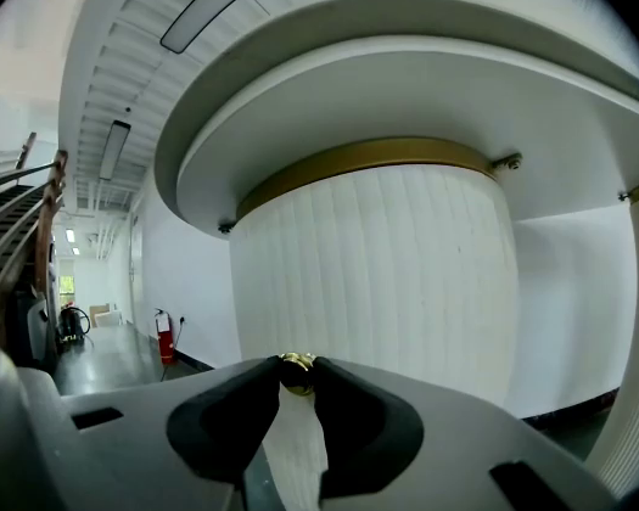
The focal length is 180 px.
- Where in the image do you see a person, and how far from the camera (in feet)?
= not found
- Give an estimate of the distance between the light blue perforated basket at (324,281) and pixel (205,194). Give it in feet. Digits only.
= not in view
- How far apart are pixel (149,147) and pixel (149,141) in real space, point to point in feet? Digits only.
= 0.5
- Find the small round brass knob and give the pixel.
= (298,374)
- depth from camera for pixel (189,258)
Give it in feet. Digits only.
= 4.0
